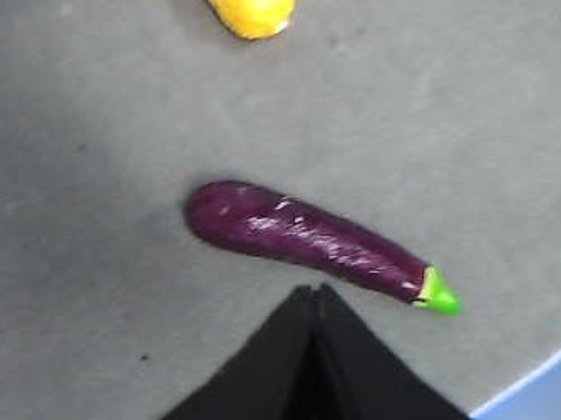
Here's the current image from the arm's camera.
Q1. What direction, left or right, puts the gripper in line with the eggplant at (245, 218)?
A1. left

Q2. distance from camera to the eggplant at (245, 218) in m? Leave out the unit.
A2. 0.432

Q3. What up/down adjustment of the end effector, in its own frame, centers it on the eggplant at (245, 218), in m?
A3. down by 0.113

